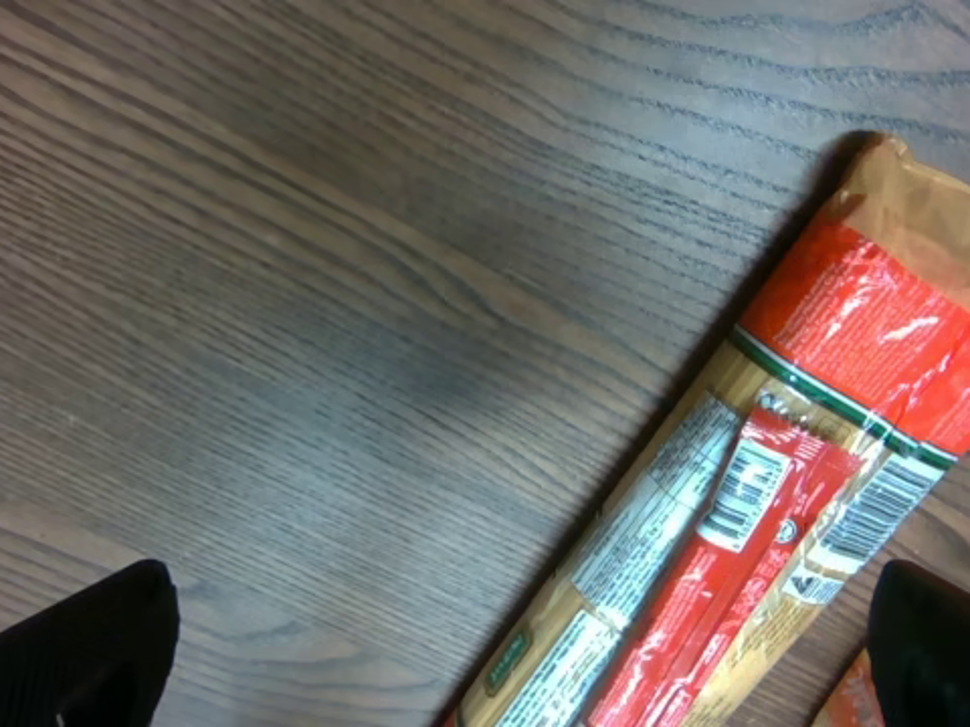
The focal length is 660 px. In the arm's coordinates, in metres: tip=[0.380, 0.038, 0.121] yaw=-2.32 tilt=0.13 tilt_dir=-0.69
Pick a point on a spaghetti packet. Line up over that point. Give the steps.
Spaghetti packet: at (894, 334)
Going straight down, the gripper lands at: (515, 343)
Gap right in the picture ≈ 0.105 m
Gap up in the picture ≈ 0.015 m
Picture right, in the arm's axes = (cos(yaw), sin(yaw)) = (cos(-2.32), sin(-2.32)) = (-0.681, -0.732)
Picture up, in the arm's axes = (-sin(yaw), cos(yaw)) = (0.732, -0.681)
Move = gap right × picture right + gap up × picture up = 0.105 × (-0.681, -0.732) + 0.015 × (0.732, -0.681) = (-0.061, -0.087) m
Target = tip + move = (0.380, 0.038) + (-0.061, -0.087) = (0.319, -0.049) m
Distance to move = √((-0.061)² + (-0.087)²) = 0.106 m
Lined up before the move (within 0.02 m)? 0.106 ≥ 0.02, so no
